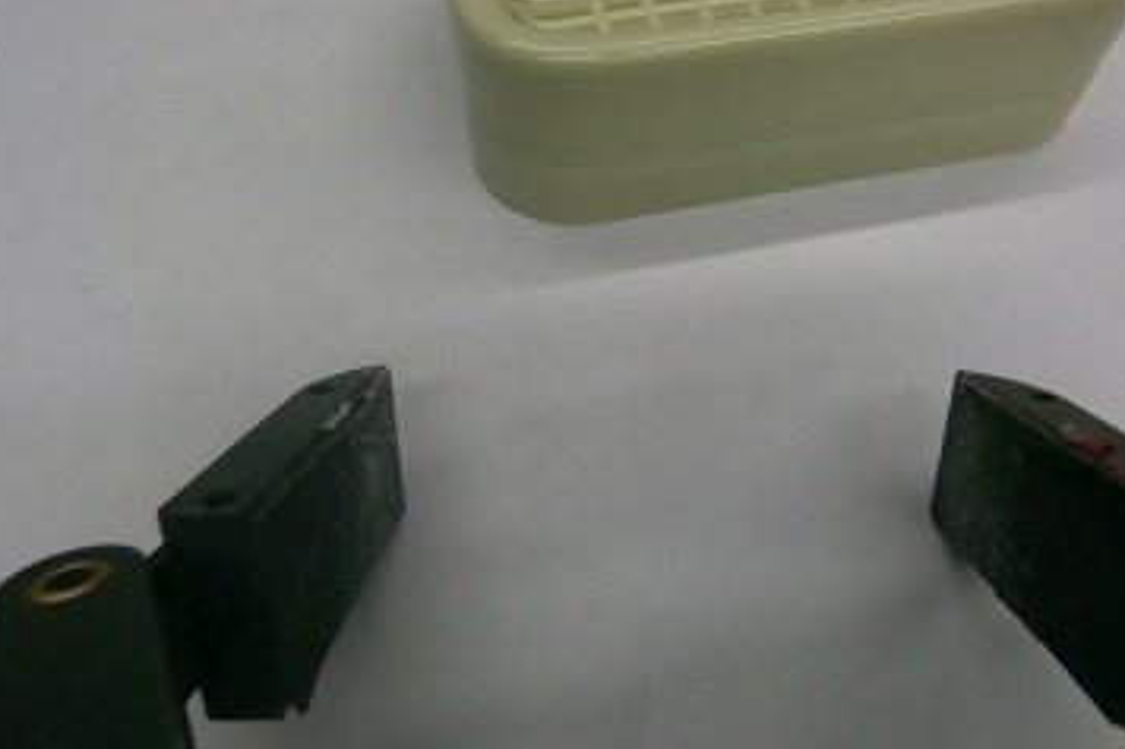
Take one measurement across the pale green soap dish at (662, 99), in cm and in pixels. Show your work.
Real size: about 11.1 cm
Edge pixels: (469, 105), (1072, 105)
Size in pixels = 1072 - 469 = 603 px
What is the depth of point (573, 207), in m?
0.122
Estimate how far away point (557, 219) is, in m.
0.124
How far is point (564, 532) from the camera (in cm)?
9.8
